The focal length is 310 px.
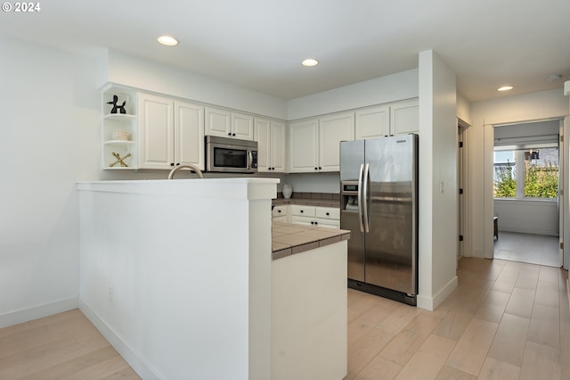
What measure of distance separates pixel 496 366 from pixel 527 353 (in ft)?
1.11

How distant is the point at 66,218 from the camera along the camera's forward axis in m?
2.95

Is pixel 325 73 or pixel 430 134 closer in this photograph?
pixel 430 134

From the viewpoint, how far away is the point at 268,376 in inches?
51.4

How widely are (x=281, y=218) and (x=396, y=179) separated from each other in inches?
69.3

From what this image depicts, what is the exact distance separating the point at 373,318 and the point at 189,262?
6.20ft

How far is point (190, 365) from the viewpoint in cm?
152

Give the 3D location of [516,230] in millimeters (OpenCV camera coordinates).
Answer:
(5283, 926, 7148)

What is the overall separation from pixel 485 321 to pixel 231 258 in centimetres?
247

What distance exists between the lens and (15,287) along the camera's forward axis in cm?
269

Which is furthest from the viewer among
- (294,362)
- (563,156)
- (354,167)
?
(563,156)

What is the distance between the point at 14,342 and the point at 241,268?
7.64ft

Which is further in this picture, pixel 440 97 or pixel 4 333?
pixel 440 97

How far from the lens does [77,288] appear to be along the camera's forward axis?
3.03 metres

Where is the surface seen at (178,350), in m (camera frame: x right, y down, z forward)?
(-0.55, 0.82, 1.60)

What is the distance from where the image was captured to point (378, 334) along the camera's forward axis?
94.8 inches

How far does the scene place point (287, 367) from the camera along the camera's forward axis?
4.73 feet

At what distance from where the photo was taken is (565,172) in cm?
409

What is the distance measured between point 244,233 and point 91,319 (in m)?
2.30

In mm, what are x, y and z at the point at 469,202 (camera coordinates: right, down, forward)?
(2869, 200, 4855)

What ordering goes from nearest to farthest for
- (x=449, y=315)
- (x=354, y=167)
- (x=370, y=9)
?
(x=370, y=9), (x=449, y=315), (x=354, y=167)

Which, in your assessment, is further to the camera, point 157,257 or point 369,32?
point 369,32

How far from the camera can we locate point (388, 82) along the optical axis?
3.58 meters
